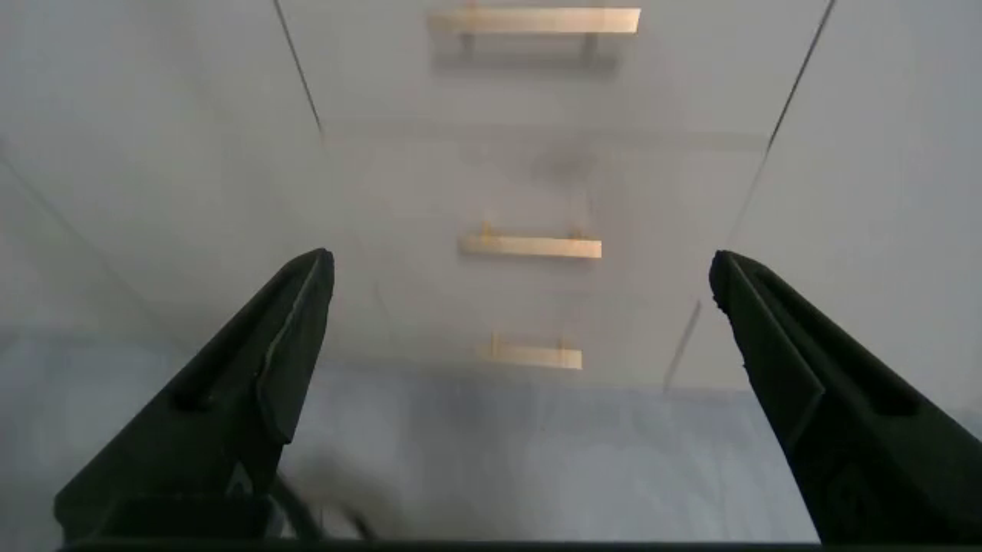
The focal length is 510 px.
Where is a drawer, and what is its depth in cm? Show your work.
Position in the image: (697, 75)
Opposite edges: (303, 68), (798, 68)
Apparent size = 798 - 303 = 495 px
Actual size ≈ 39.1 cm
Distance from the camera = focal length × actual size / apparent size = 510 × 39.1 / 495 = 40.3 cm
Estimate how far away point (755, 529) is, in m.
0.690
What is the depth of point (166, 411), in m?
0.082
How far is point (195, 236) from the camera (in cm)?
63.2
